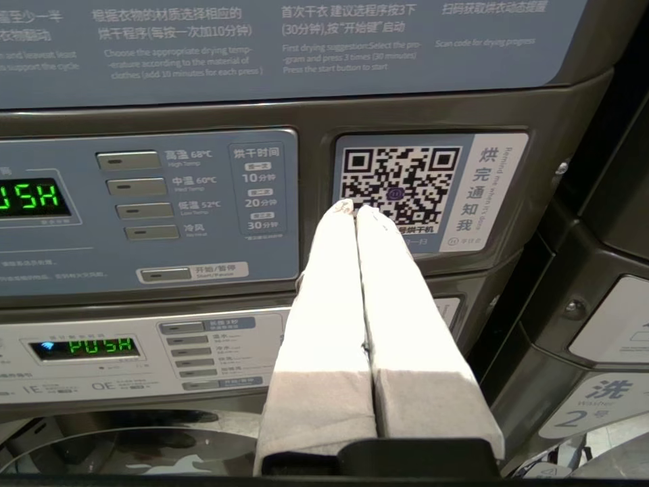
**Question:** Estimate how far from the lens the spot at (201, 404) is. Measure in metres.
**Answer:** 0.370 m

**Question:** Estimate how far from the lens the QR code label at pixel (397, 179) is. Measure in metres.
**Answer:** 0.234 m

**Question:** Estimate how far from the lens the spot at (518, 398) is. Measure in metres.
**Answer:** 0.471 m

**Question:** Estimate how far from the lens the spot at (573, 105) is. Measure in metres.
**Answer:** 0.223 m

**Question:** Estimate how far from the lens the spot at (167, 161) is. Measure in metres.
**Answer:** 0.203 m

